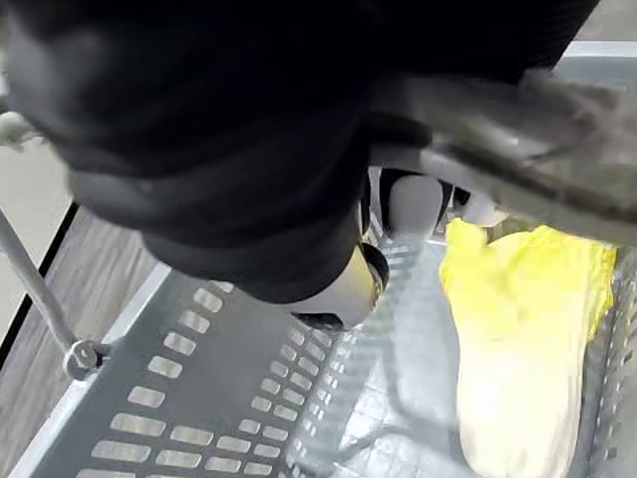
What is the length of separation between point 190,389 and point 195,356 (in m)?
0.02

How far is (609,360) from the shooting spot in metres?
0.25

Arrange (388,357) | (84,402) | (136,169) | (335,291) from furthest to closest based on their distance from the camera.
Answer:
1. (388,357)
2. (84,402)
3. (335,291)
4. (136,169)

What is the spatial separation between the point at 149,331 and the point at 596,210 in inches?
8.43

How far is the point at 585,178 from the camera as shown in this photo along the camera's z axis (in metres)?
0.06

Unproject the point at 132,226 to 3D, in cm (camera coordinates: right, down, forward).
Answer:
(-3.0, -0.2, 6.7)

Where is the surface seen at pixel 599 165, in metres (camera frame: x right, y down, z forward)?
(0.046, -0.012, 0.063)

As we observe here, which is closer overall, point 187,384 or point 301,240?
point 301,240

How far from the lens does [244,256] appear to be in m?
0.07

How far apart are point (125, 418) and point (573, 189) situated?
0.24 metres

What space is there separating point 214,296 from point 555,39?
22.6 cm

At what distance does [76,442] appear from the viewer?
198 mm

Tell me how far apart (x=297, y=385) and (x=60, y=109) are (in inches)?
12.25

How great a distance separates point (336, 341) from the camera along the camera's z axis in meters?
0.35

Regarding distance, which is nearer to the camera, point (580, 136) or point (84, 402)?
point (580, 136)

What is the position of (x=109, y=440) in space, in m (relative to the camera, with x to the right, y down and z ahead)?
(-0.108, 0.105, 0.212)

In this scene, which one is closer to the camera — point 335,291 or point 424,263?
point 335,291

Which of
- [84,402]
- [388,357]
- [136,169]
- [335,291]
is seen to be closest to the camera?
[136,169]

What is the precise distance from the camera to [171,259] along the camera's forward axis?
76 mm

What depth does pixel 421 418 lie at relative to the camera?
298 millimetres

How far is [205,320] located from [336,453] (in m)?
0.15

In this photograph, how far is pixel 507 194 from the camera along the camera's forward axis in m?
0.07

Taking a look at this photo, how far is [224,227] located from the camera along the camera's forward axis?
6.6 cm
